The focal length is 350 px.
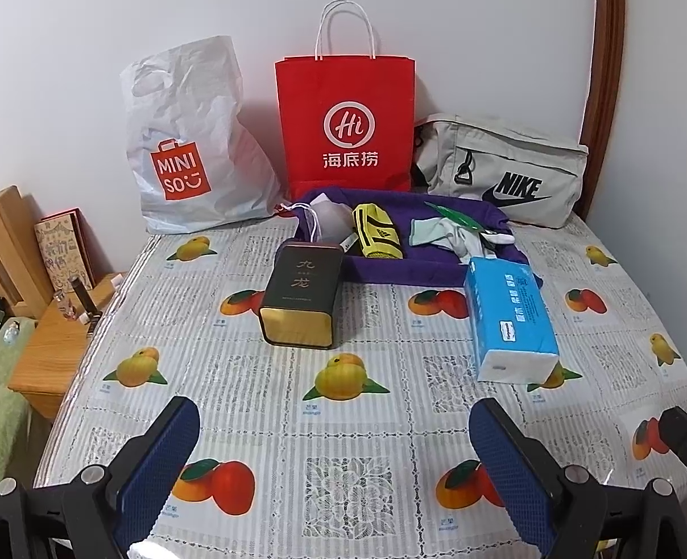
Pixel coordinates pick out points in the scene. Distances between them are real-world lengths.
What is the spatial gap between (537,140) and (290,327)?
554 mm

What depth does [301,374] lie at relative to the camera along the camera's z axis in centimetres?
36.5

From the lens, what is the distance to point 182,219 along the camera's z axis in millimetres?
557

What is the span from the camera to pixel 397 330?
41.4 cm

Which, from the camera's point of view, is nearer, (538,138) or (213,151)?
(213,151)

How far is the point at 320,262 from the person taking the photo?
1.344ft

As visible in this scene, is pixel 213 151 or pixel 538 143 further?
pixel 538 143

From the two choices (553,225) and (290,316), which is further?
(553,225)

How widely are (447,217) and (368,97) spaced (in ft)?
0.78

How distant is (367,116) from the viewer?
0.54 m

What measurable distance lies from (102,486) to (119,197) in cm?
82.5

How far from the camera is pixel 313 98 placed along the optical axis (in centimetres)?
51.7

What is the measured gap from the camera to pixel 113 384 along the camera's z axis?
0.34 meters

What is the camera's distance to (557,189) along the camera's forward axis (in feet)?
1.86

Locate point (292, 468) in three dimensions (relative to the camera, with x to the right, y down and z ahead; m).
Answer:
(-0.046, 0.170, 0.281)

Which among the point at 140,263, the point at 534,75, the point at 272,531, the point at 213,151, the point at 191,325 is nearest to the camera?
the point at 272,531

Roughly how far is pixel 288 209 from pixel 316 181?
74mm

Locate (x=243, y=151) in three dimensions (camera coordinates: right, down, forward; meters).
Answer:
(-0.157, -0.206, 0.514)

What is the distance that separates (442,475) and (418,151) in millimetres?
552

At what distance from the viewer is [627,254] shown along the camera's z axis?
24.64 inches

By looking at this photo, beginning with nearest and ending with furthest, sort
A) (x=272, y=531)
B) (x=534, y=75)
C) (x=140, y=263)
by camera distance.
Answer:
(x=272, y=531)
(x=140, y=263)
(x=534, y=75)

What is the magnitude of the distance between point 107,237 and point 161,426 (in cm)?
87.7

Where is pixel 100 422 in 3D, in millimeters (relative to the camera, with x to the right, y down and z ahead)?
(-273, 155, 298)
